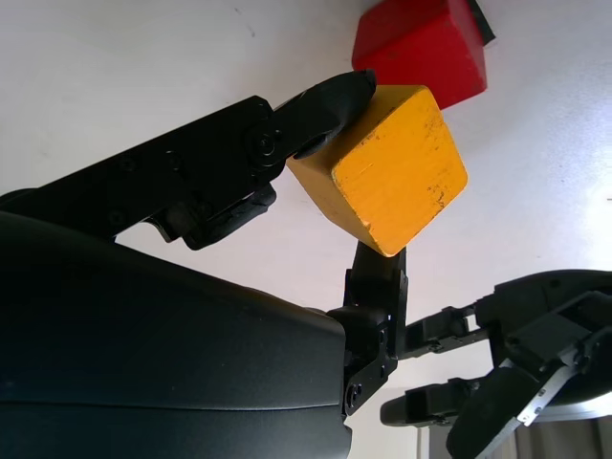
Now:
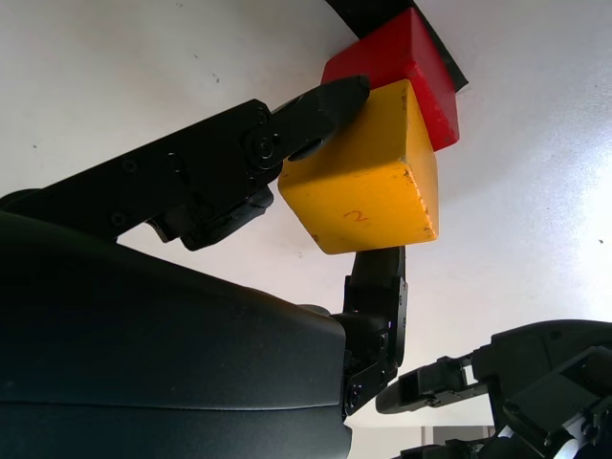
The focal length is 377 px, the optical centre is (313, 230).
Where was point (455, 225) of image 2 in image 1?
[471, 181]
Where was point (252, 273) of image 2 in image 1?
[272, 228]
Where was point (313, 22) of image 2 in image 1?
out of view
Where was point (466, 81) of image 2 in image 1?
[493, 36]
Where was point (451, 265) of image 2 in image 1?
[464, 222]
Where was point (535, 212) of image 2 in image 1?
[549, 170]
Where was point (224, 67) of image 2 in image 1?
[261, 18]
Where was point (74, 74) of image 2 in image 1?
[115, 23]
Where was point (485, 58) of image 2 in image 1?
[513, 13]
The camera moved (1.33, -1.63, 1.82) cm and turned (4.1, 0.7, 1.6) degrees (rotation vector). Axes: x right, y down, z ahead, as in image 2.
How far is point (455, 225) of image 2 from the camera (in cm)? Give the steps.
Same point in image 1: (471, 181)
Lens distortion: small
Without the rotation = (471, 181) rotated by (-4.1, -0.7, -1.6) degrees = (463, 204)
Parallax in y = 204 − 225 = -21 px
Pixels from centre = 204 − 230 = -26 px
Depth = (focal length × move down − pixels from centre × move ahead) ÷ parallax = (377 × (-1.63) − (-26) × 1.82) ÷ (-21) = (-614.51 − (-47.32)) ÷ (-21) = -567.19 ÷ (-21) = 27.0 cm
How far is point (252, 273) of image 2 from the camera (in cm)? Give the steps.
Same point in image 1: (272, 228)
Lens distortion: small
Without the rotation = (272, 228) rotated by (-4.1, -0.7, -1.6) degrees = (268, 256)
Parallax in y = 256 − 273 = -17 px
Pixels from centre = 256 − 230 = 26 px
Depth = (focal length × move down − pixels from centre × move ahead) ÷ parallax = (377 × (-1.63) − 26 × 1.82) ÷ (-17) = (-614.51 − 47.32) ÷ (-17) = -661.83 ÷ (-17) = 38.9 cm
